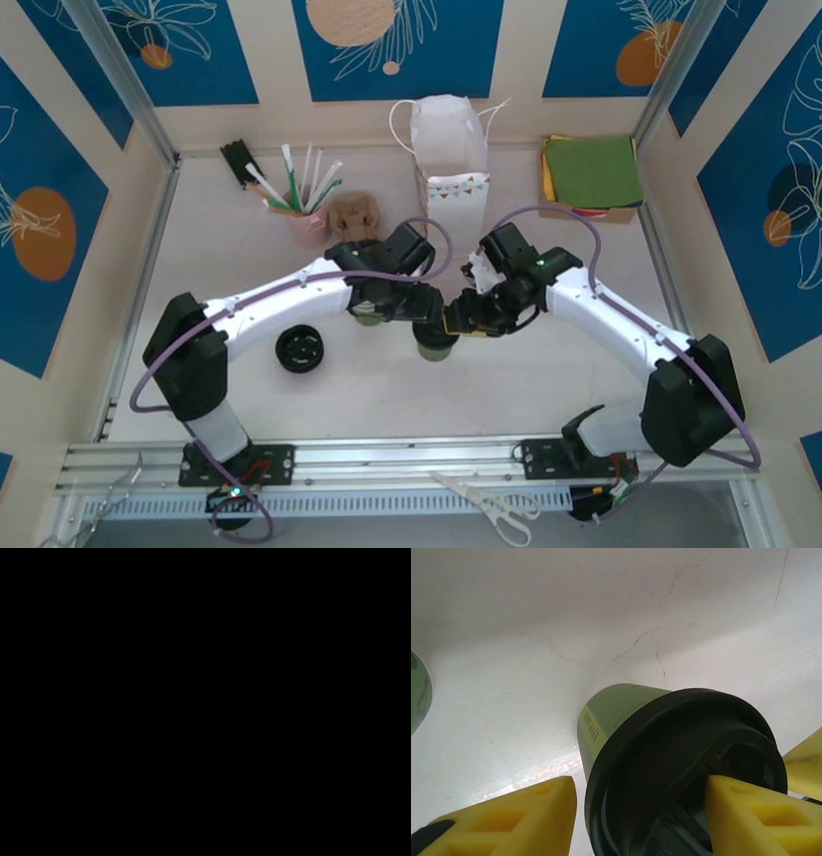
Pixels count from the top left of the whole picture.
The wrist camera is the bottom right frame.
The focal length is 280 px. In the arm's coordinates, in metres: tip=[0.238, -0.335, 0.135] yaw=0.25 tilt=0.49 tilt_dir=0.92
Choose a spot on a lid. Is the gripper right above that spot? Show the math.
Lid: at (677, 758)
Going straight down, the gripper lands at: (640, 789)
Error right in the image ≈ 0.010 m
Error up in the image ≈ 0.013 m
Image right, in the arm's axes = (cos(yaw), sin(yaw)) = (cos(0.25), sin(0.25)) = (0.969, 0.247)
Image up, in the arm's axes = (-sin(yaw), cos(yaw)) = (-0.247, 0.969)
Move = error right · image right + error up · image up = 0.010 · (0.969, 0.247) + 0.013 · (-0.247, 0.969) = (0.006, 0.015) m
Goal = tip + move = (0.238, -0.335) + (0.006, 0.015) = (0.244, -0.320) m
Length of the move = √(0.006² + 0.015²) = 0.016 m
Lined up (within 0.02 m)? 0.016 < 0.02, so yes
